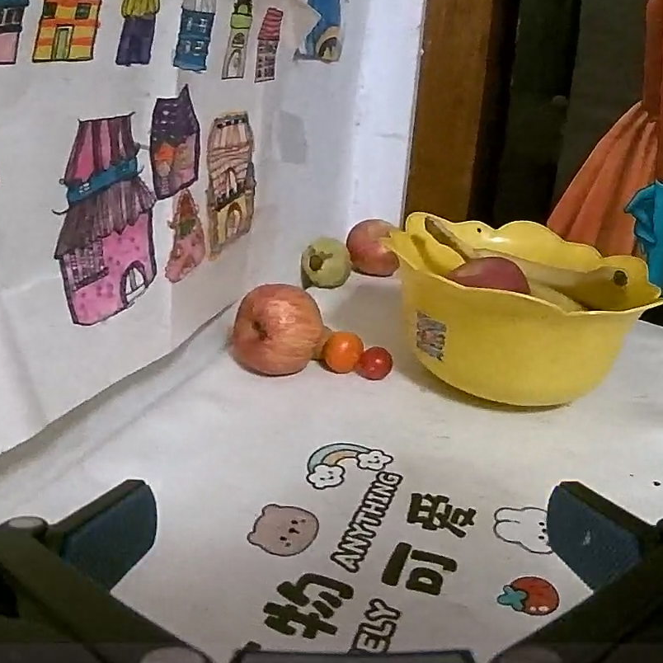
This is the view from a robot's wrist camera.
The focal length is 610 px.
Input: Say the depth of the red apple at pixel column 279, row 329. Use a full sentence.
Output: In camera coordinates, the red apple at pixel column 279, row 329 has a depth of 42.4 cm.
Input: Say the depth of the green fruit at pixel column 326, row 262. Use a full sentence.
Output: In camera coordinates, the green fruit at pixel column 326, row 262 has a depth of 61.5 cm.
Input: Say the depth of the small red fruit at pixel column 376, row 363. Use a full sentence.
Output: In camera coordinates, the small red fruit at pixel column 376, row 363 has a depth of 45.8 cm.
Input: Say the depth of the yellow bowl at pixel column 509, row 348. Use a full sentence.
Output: In camera coordinates, the yellow bowl at pixel column 509, row 348 has a depth of 38.6 cm.
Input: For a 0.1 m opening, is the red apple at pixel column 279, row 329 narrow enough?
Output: Yes
